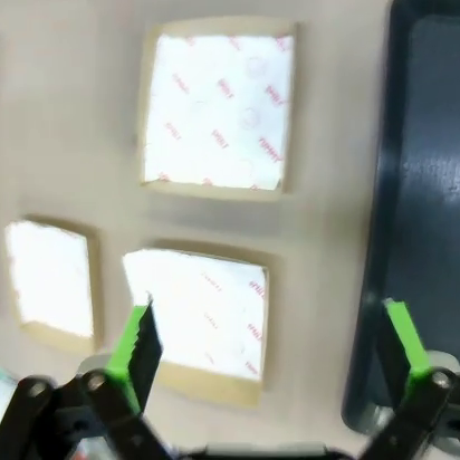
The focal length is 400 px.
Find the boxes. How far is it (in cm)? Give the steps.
Pixel: (217, 108)
Edges: (208, 196), (222, 17)
Size in pixels = sqrt((222 - 208)^2 + (196 - 17)^2) = 180 px
Physical size: about 16.2 cm
Distance = focal length * physical size / size in pixels = 400 * 16.2 / 180 = 36.0 cm
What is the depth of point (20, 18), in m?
0.40
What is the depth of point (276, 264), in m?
0.35
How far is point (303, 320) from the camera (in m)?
0.35
